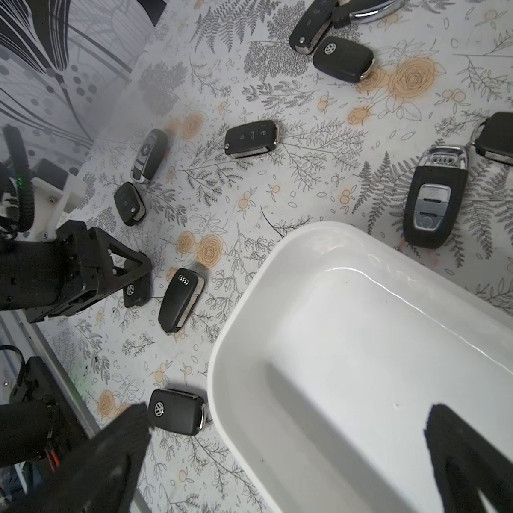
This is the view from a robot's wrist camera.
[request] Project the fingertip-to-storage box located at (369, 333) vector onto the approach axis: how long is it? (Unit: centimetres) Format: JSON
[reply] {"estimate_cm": 11.9}
